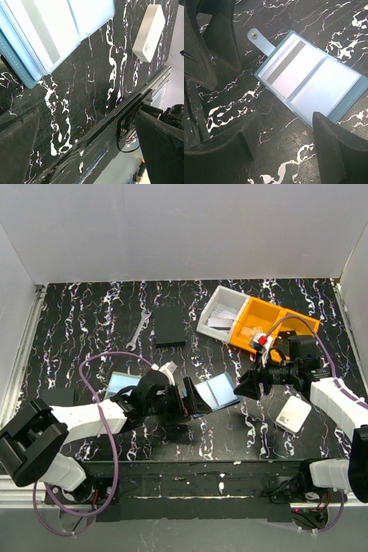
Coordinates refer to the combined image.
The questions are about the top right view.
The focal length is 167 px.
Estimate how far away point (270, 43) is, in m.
0.295
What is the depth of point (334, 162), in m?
0.084
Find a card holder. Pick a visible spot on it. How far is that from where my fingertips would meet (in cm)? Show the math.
Where the fingertips would meet: at (286, 115), depth ~ 14.9 cm
Card holder: at (309, 80), depth ~ 25.3 cm
Ahead = object depth - fingertip depth = 25.3 - 14.9 = 10.4 cm
Right of the fingertips ~ 3.4 cm
Down from the fingertips ~ -3.9 cm
Distance = sqrt(ahead**2 + right**2 + down**2) = sqrt(10.4**2 + 3.4**2 + (-3.9)**2) = 11.6 cm
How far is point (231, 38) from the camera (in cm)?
26.1
